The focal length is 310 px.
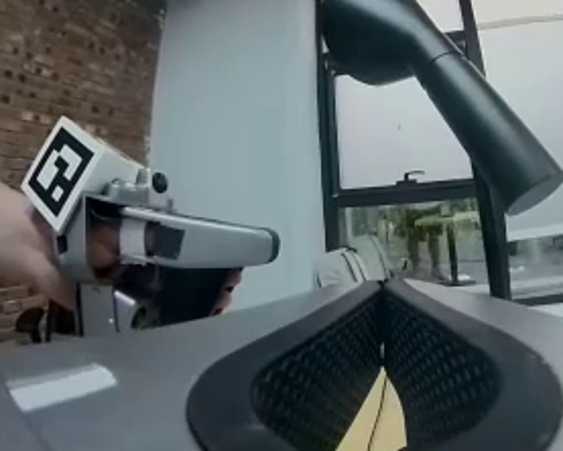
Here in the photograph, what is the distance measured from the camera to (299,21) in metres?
1.515

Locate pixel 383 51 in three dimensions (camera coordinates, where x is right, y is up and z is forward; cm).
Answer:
(8.6, 15.6, 23.5)

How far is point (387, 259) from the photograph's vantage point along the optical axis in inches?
68.36

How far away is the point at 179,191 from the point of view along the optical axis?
199.9 centimetres

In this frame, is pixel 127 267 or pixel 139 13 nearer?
pixel 127 267

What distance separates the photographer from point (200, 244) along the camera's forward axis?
0.712 ft

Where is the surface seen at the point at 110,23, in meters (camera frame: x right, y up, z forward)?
(-1.171, 1.156, 1.664)

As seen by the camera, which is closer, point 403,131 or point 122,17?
point 403,131

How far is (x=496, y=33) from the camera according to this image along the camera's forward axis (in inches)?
46.58

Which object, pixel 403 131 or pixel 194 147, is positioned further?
pixel 194 147

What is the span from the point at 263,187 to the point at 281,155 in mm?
205

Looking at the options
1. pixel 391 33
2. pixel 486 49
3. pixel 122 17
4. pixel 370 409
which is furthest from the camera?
pixel 122 17

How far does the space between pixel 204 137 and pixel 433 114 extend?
1.366m

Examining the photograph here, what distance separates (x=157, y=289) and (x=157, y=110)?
2108mm

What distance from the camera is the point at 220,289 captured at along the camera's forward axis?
0.849ft

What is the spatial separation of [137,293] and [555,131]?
1.822m

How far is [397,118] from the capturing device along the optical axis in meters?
1.524

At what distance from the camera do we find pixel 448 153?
4.640 feet

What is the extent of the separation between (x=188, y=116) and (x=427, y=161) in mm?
1495

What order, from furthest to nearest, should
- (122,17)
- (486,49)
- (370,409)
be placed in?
(122,17), (486,49), (370,409)

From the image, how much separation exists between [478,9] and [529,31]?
0.343 meters

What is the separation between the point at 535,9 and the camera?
40.72 inches

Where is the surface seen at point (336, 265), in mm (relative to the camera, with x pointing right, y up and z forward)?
(263, -201, 1545)
